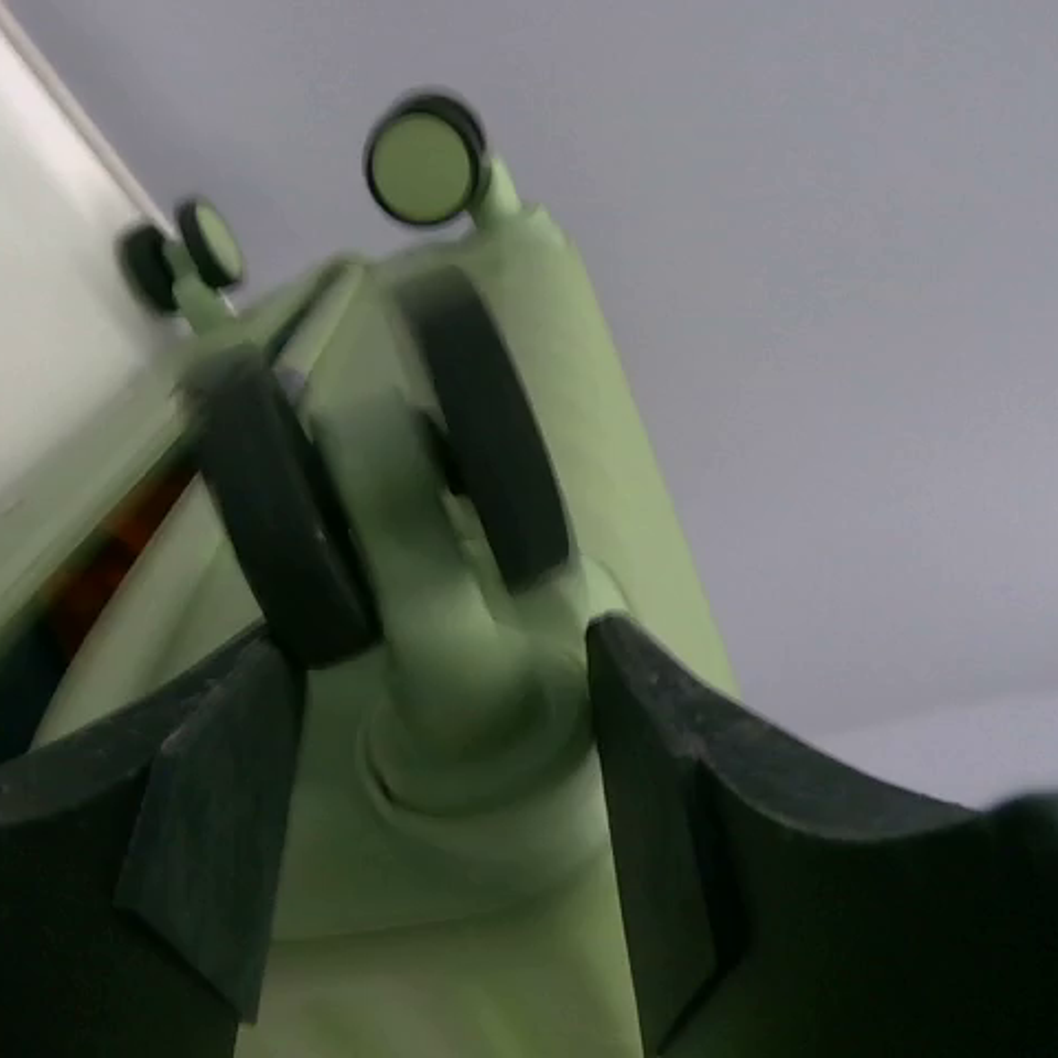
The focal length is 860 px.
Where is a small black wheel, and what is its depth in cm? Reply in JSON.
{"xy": [212, 247], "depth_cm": 48.4}
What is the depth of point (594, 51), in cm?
47.7
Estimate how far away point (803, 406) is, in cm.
64.9
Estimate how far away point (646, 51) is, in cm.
47.5
